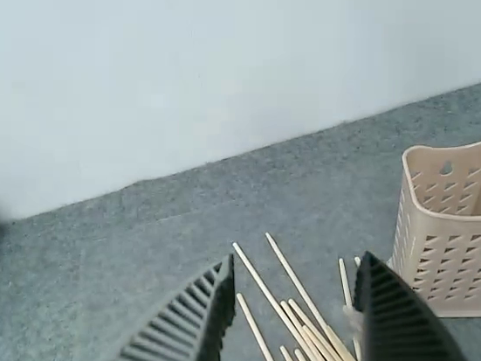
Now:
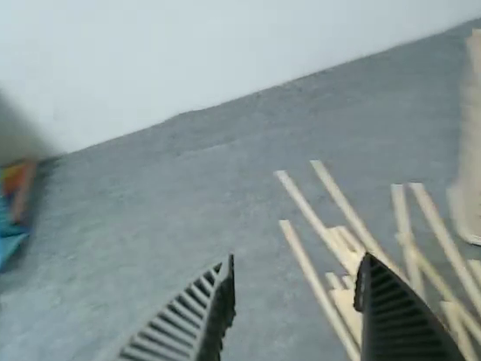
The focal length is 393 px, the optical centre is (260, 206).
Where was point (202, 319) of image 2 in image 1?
on the gripper
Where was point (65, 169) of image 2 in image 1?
[14, 238]
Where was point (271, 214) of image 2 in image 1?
hidden
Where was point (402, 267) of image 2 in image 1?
[346, 339]
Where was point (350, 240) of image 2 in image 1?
[299, 314]
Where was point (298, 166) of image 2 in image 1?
[250, 239]
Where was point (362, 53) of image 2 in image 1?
[304, 132]
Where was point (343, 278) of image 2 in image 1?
[294, 351]
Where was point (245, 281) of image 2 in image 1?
hidden
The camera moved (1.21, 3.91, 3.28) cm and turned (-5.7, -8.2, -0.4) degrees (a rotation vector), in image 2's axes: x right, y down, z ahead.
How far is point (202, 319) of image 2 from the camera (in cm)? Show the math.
Same point in image 1: it moves with the camera, so can't triangulate
Estimated depth ≈ 10.1 cm
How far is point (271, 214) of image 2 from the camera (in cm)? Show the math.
Same point in image 1: hidden, so can't triangulate
Estimated depth ≈ 42.3 cm
